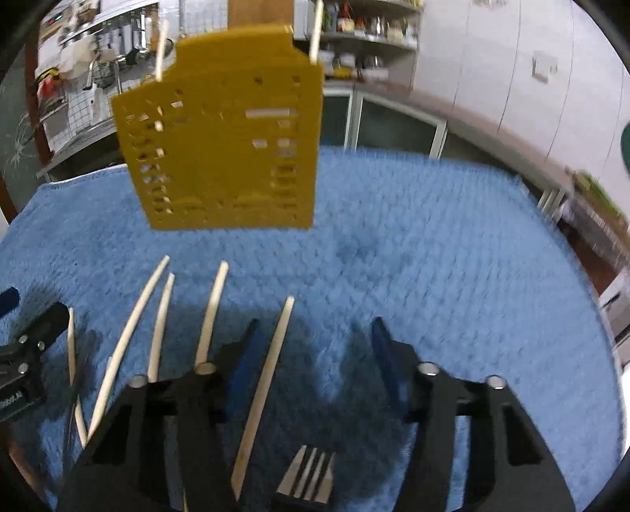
Estimate the camera's range to point (284, 74). No need to be exact.
=> 0.11 m
At what distance from the camera does point (447, 340) appear? No need to be exact.
=> 0.14 m
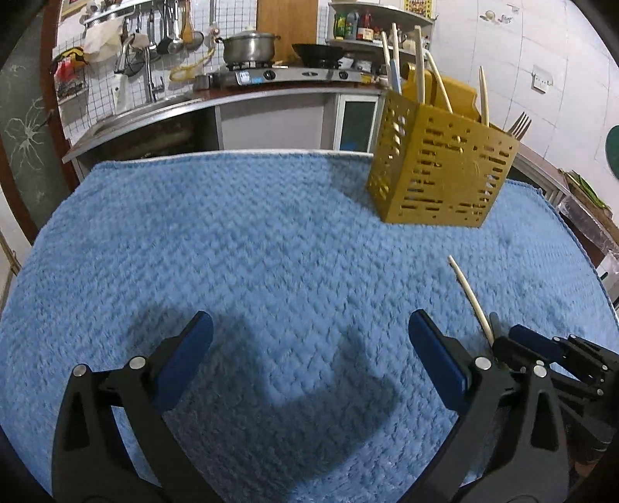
Estimate the camera's range to point (423, 340). No need to be exact.
=> 0.09 m
At what distance from the camera does point (188, 228) appear? No need to be exact.
=> 0.21 m
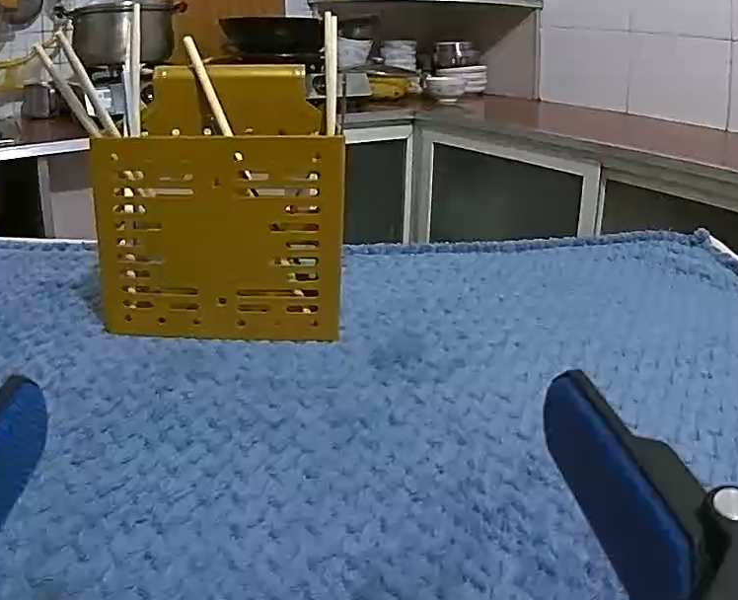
Estimate the camera's range to point (135, 544). No need to be exact.
=> 0.21 m
At what distance from the camera does point (461, 174) appear? No need to be exact.
=> 1.43 m
